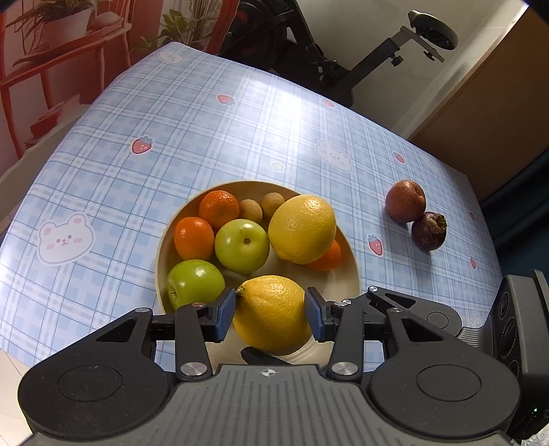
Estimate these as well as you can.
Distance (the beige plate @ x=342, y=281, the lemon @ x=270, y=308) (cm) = 13.9
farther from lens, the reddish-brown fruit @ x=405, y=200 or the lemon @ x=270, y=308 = reddish-brown fruit
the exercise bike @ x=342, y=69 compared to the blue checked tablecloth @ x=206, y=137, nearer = blue checked tablecloth
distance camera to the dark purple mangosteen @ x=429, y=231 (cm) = 31.5
